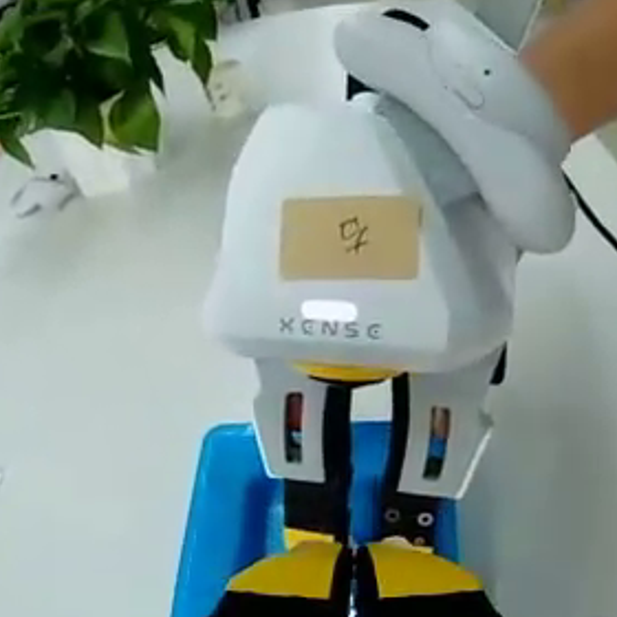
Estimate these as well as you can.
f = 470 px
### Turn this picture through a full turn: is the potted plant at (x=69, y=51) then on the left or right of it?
left

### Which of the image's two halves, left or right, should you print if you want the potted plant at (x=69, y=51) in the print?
left

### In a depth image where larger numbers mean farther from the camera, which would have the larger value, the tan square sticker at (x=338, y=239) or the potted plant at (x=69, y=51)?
the potted plant

